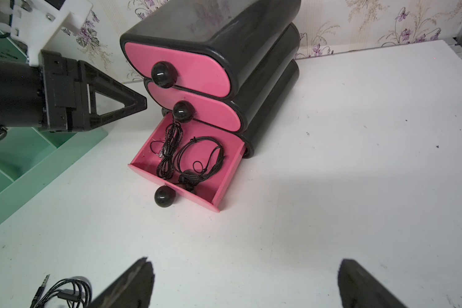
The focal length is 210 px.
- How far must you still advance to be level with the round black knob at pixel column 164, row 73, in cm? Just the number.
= 20.1
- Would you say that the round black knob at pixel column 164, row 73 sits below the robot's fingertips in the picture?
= no
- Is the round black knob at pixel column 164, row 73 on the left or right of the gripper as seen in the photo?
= left
